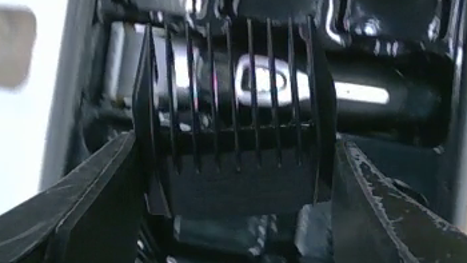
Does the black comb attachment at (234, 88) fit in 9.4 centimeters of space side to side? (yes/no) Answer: yes
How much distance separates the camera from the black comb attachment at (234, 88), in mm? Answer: ~130 millimeters
